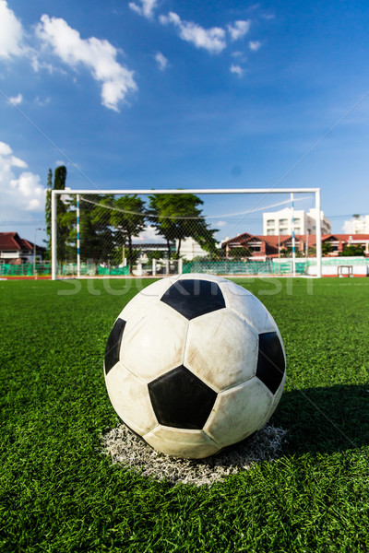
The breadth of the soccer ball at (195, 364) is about 0.22 m.
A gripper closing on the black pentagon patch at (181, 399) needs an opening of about 0.08 m.
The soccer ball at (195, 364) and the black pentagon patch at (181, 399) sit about 0.04 m from each other.
